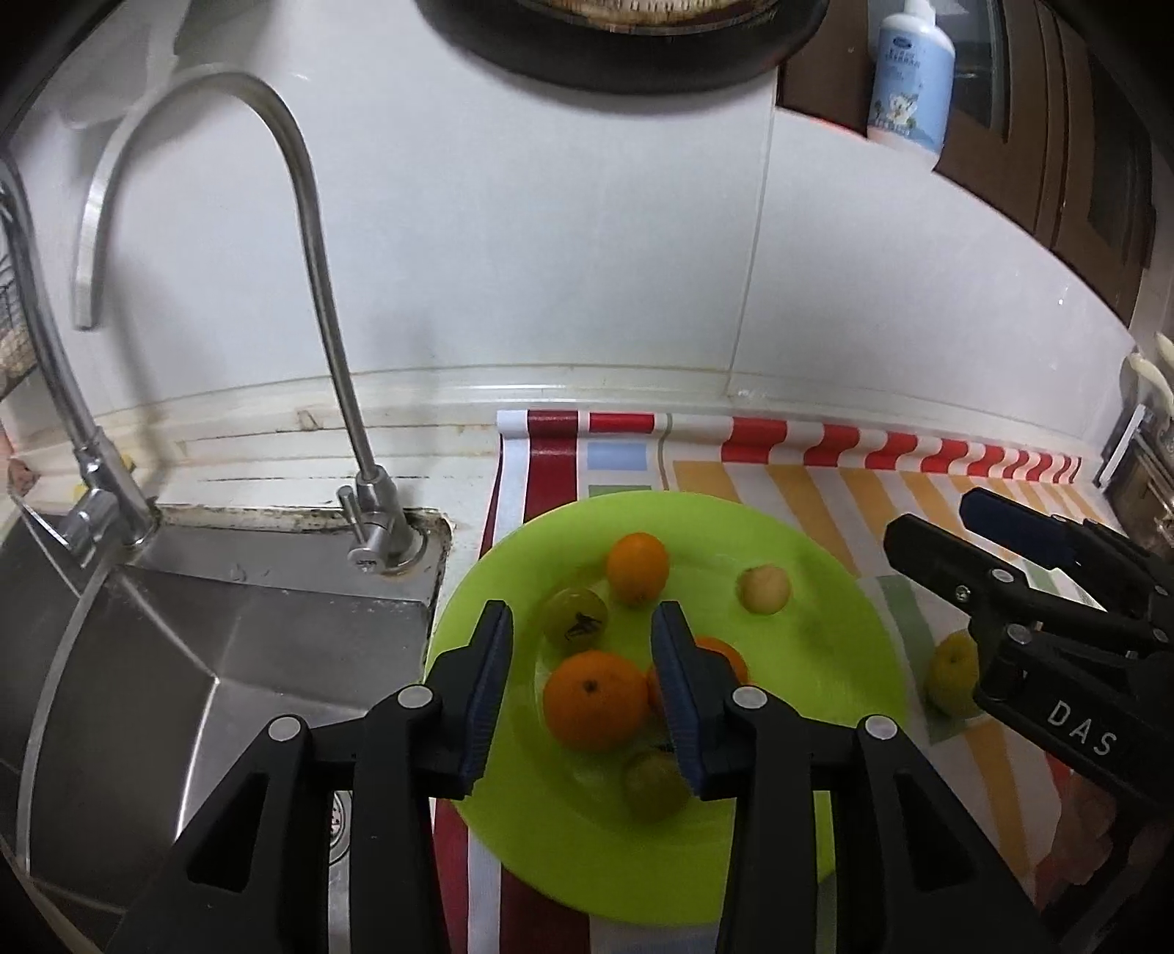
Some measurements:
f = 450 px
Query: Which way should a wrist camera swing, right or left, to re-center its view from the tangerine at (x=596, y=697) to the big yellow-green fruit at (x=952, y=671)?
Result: right
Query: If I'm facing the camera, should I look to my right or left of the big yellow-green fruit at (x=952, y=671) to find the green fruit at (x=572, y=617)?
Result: right
